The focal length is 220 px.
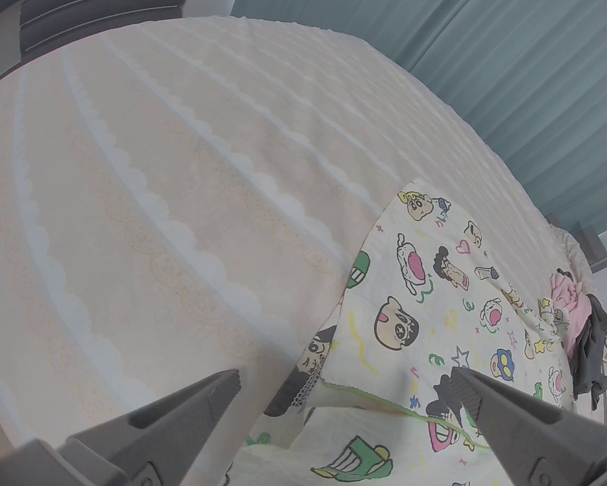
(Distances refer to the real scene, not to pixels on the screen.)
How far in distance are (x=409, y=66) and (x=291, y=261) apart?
5.002ft

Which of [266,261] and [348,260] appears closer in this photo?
[266,261]

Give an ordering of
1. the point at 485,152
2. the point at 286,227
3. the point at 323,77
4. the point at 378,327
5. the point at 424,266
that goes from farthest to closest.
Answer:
the point at 485,152
the point at 323,77
the point at 424,266
the point at 286,227
the point at 378,327

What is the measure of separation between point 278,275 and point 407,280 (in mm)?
112

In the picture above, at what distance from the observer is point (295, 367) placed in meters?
0.118

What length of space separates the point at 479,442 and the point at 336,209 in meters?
0.251

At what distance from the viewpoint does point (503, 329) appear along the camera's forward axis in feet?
0.632

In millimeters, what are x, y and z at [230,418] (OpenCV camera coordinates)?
(-41, 88, 94)

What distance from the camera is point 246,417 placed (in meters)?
0.096

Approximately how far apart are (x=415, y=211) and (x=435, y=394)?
0.190m

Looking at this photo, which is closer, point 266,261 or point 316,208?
point 266,261

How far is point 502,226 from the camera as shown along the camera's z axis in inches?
14.32

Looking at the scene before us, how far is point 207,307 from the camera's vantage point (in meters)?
0.122

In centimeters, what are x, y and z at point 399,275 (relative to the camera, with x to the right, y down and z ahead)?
(8.2, 2.8, 17.8)

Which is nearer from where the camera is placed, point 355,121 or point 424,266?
point 424,266

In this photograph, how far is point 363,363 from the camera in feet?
0.411

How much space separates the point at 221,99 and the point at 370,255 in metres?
0.231

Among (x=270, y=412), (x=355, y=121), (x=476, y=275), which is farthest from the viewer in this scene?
(x=355, y=121)

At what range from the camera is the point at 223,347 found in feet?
0.372

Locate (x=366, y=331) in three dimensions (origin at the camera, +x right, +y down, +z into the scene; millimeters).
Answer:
(42, 61, 142)

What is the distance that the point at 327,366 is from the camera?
0.399 ft

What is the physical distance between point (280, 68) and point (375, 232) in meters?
0.324

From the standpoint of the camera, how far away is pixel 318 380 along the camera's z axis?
114 millimetres
